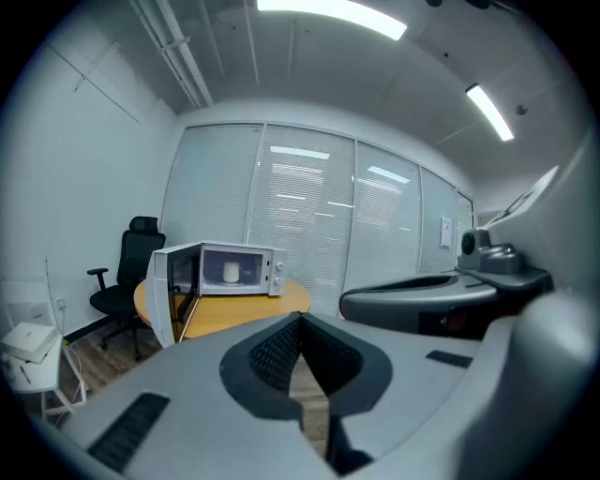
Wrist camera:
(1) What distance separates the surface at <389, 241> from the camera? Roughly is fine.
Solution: roughly 1.6 metres
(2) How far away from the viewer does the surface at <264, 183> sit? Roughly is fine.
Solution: roughly 1.4 metres
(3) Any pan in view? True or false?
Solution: false
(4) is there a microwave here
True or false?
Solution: true
